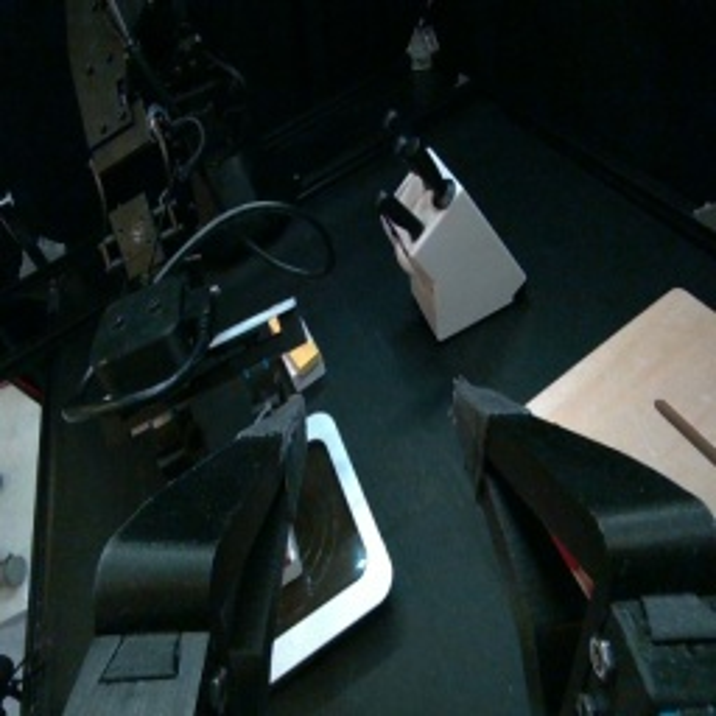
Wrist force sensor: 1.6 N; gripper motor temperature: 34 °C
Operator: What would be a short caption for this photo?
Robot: Robot gripper over a dark kitchen-style workspace
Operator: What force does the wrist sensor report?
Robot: The wrist force sensor reports 1.6 N.
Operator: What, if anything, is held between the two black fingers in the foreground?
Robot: Nothing is held between the gripper's fingers.
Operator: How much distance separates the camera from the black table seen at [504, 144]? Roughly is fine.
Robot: ~25 in
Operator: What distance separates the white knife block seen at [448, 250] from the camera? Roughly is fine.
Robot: ~16 in
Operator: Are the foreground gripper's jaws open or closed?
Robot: Open
